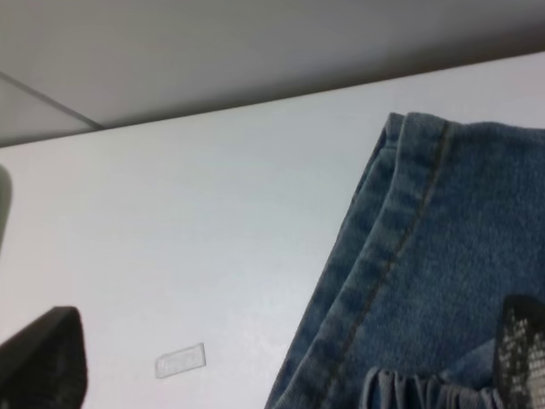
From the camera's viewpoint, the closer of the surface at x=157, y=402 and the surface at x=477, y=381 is the surface at x=477, y=381.
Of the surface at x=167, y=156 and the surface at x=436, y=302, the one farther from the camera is the surface at x=167, y=156.
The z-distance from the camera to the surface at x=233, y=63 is 286 millimeters.
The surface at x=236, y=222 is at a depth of 287 millimeters.
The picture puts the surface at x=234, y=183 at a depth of 298 millimeters.
